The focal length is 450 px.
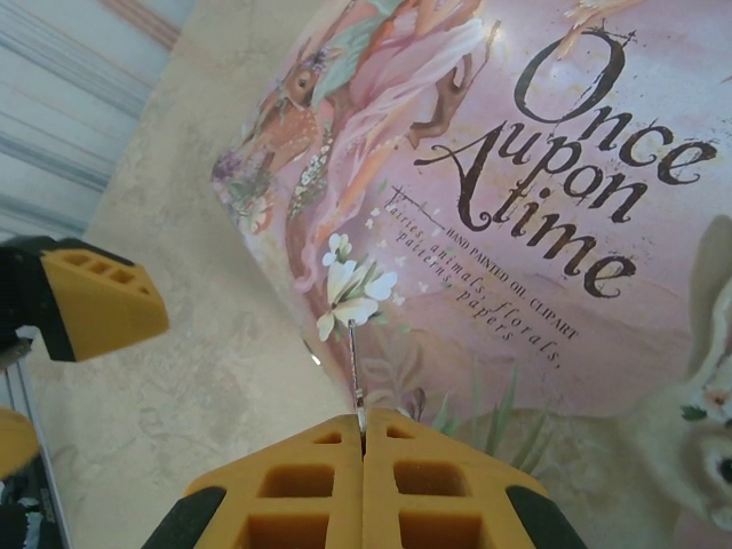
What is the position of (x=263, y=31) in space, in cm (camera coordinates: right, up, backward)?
(-9.5, 22.9, -42.7)

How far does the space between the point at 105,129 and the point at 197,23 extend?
0.647ft

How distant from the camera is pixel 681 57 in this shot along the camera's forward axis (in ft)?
0.332

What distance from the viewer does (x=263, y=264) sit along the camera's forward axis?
0.178m

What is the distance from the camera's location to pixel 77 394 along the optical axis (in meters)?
0.458

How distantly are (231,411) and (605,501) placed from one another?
0.834 feet

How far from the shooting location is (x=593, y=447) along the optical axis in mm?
91

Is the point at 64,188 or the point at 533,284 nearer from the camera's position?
the point at 533,284

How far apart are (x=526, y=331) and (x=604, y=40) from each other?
0.077 metres

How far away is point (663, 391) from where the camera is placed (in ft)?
0.282

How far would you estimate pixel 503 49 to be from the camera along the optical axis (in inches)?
5.26

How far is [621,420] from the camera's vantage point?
89mm

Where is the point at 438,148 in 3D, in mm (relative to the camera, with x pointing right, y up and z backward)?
(23, 38, -140)

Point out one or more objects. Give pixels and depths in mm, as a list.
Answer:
- thin silver key (353,352): 137 mm

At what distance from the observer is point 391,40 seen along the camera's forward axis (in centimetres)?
16.6

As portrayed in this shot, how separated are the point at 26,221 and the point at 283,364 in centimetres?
52.1

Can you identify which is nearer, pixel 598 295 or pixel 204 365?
pixel 598 295

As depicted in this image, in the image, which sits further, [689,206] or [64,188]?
[64,188]
